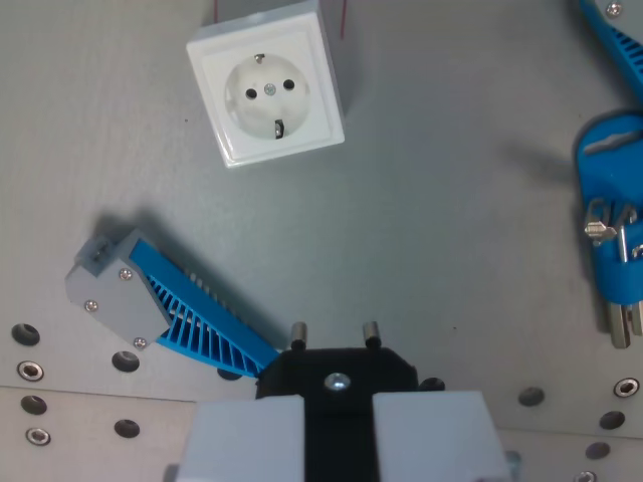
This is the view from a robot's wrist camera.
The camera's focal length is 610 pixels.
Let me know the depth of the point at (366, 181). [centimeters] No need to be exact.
Measured from the camera, the point at (366, 181) is 36 centimeters away.
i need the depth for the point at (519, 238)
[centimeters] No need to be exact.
From the lens, the point at (519, 238) is about 38 centimeters away.
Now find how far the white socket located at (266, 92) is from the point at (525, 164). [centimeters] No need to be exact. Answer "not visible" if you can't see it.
Measured point to point, the point at (525, 164) and the white socket located at (266, 92) are 16 centimeters apart.
